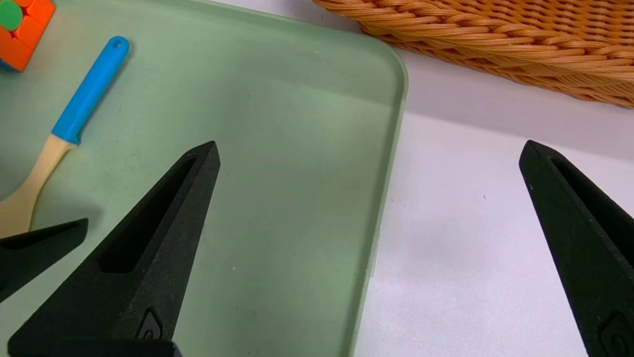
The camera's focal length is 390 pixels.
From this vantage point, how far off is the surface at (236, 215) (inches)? 10.1 in
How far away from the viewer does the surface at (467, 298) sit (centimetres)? 24.5 cm
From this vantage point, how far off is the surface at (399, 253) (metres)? 0.252 m
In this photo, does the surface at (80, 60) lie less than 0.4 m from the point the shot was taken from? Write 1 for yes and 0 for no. 1
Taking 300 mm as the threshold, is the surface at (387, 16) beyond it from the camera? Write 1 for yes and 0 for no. 0
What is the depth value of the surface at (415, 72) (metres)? 0.278 m
